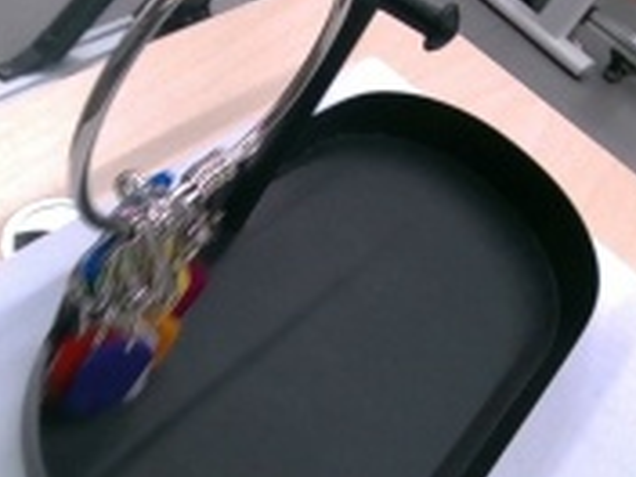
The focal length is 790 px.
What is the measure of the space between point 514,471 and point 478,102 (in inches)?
10.53

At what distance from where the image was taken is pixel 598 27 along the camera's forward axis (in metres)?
1.995

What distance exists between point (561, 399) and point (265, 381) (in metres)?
0.142

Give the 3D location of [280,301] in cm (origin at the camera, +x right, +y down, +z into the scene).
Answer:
(-1.7, 2.7, 32.7)

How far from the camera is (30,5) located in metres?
1.352

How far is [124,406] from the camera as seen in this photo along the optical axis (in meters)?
0.269

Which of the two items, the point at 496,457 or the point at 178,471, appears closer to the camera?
the point at 178,471

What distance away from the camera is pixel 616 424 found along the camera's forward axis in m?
0.362

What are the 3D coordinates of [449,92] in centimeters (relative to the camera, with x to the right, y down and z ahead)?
(8.1, -9.2, 51.3)

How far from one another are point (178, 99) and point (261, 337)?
15.7 cm

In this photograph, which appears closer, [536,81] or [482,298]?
[482,298]

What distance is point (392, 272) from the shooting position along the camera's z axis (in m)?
0.363

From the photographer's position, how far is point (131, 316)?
215 millimetres

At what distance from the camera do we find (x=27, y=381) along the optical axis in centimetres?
26.2

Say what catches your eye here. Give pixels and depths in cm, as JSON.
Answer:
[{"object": "tray", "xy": [540, 240], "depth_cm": 41.5}, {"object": "hanging tags", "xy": [128, 323], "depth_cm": 21.8}]

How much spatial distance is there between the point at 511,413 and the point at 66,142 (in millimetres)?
232

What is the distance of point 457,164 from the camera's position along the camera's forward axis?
0.432m

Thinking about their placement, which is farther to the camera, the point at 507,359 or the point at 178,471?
the point at 507,359
